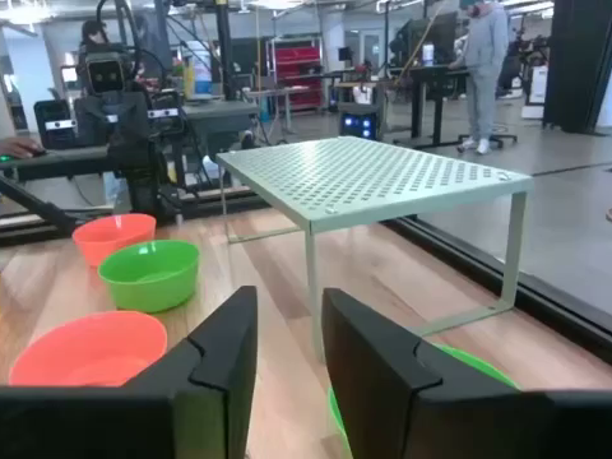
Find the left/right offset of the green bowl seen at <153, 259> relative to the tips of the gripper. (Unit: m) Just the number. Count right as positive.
-0.137
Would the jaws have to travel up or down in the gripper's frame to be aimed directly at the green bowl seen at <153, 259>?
down
